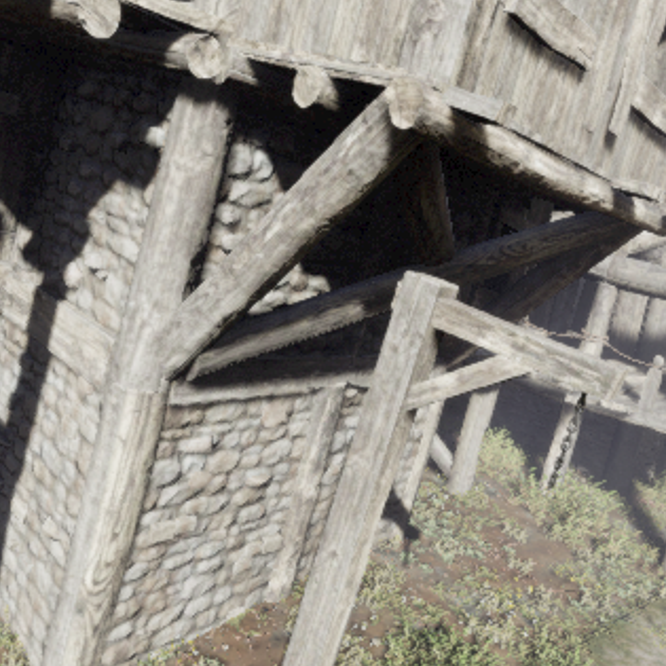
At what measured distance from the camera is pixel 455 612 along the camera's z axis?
8969 mm

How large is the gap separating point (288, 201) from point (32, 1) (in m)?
2.22

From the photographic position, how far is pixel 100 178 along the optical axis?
6.45 meters

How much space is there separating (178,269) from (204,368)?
905mm

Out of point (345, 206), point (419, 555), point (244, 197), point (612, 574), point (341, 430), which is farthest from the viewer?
point (612, 574)

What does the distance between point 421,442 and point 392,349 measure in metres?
5.47

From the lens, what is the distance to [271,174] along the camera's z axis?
20.8 ft

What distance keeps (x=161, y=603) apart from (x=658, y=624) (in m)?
6.86

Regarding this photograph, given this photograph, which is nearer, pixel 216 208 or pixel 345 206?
pixel 345 206

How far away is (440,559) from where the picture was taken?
1008 cm

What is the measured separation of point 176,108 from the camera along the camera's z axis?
18.4ft

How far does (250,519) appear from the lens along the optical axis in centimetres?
768

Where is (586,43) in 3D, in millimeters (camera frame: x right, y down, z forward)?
(2032, -2323, 5273)

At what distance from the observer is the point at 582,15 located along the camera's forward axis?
16.9ft

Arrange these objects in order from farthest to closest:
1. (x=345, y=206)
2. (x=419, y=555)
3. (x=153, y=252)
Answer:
(x=419, y=555) → (x=153, y=252) → (x=345, y=206)

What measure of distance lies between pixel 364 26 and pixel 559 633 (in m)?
7.86

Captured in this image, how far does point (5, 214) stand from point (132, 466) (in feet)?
10.5

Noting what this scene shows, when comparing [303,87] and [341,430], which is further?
[341,430]

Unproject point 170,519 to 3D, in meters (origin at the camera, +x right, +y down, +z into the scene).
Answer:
(-1.60, 1.82, 6.78)

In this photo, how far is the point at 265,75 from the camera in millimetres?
5477

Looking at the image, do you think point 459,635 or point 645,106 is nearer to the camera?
point 645,106

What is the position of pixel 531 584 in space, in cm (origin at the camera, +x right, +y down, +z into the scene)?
(293, 368, 1000)

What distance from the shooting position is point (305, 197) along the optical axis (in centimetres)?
477
